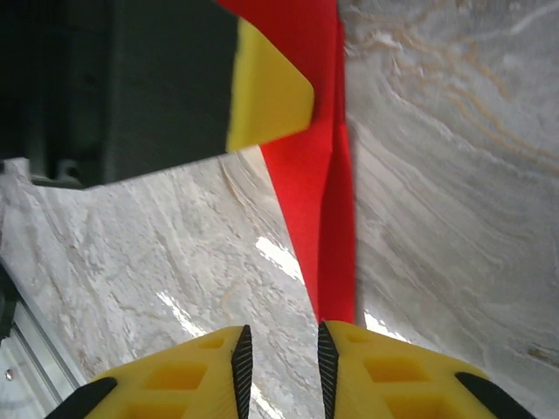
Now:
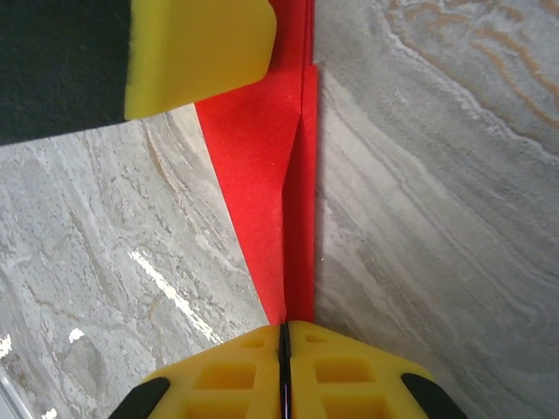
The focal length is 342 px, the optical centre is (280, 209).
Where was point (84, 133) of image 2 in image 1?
[170, 170]
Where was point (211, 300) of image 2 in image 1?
[273, 285]
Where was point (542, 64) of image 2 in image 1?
[484, 105]
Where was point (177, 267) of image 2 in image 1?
[245, 263]
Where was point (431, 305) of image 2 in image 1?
[434, 266]
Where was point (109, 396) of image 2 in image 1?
hidden
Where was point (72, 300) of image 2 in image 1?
[153, 302]
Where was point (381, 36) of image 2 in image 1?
[385, 93]
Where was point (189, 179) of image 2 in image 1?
[254, 196]
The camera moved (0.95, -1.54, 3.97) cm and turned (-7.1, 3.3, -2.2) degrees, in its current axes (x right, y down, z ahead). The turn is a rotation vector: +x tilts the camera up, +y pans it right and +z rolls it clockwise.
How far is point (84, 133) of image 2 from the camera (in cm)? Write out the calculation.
Same point in image 1: (170, 170)
Lens distortion: small
Without the rotation = (170, 170) rotated by (7.1, -3.3, 2.2) degrees = (147, 120)
Disparity in x = 147 − 84 = 63 px
Pixels from centre = 147 − 280 = -133 px
Depth = (focal length × move right − pixels from centre × move ahead) ÷ disparity = (342 × 0.95 − (-133) × 3.97) ÷ 63 = (324.9 − (-528.01)) ÷ 63 = 852.91 ÷ 63 = 13.5 cm
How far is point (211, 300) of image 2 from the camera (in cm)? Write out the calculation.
Same point in image 1: (273, 285)
Lens distortion: small
Without the rotation = (273, 285) rotated by (7.1, -3.3, 2.2) degrees = (251, 241)
Disparity in y = 241 − 300 = -59 px
Pixels from centre = 241 − 209 = 32 px
Depth = (focal length × move down − pixels from centre × move ahead) ÷ disparity = (342 × (-1.54) − 32 × 3.97) ÷ (-59) = (-526.68 − 127.04) ÷ (-59) = -653.72 ÷ (-59) = 11.1 cm
